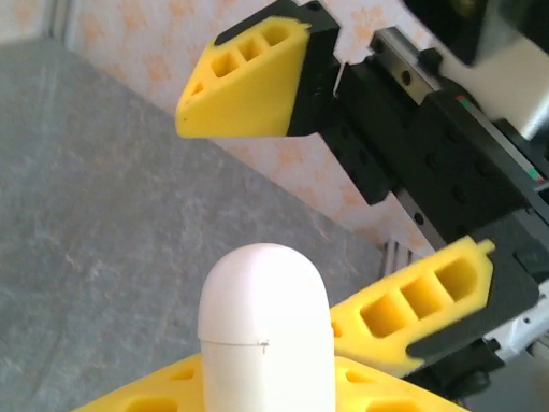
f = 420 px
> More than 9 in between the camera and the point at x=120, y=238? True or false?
true
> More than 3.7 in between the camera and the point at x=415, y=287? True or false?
true
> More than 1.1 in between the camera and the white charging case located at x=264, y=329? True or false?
true
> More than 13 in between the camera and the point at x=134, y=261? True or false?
true
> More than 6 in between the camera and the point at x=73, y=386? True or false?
true
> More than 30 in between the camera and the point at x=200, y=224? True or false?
false
